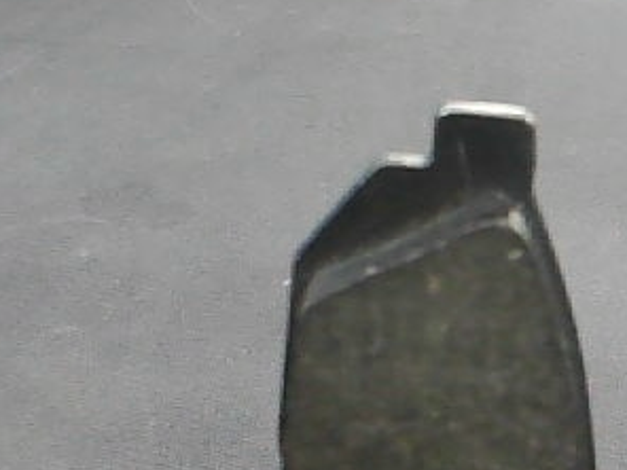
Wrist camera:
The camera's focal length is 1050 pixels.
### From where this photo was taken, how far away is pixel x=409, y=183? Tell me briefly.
Pixel x=409, y=183 lies at roughly 0.113 m from the camera.

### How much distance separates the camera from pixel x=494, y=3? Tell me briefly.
The range from the camera to pixel x=494, y=3 is 0.876 m.

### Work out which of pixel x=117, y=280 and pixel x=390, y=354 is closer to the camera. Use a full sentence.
Of pixel x=117, y=280 and pixel x=390, y=354, the camera is closer to pixel x=390, y=354.

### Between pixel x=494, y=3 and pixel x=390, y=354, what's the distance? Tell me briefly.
The distance of pixel x=494, y=3 from pixel x=390, y=354 is about 0.804 m.

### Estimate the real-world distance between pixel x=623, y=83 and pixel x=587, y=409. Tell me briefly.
The distance separating pixel x=623, y=83 and pixel x=587, y=409 is roughly 0.679 m.

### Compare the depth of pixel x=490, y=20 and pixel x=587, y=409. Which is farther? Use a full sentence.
Between pixel x=490, y=20 and pixel x=587, y=409, the greater distance from the camera belongs to pixel x=490, y=20.

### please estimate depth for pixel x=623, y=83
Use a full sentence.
The distance between the camera and pixel x=623, y=83 comes out to 0.750 m.

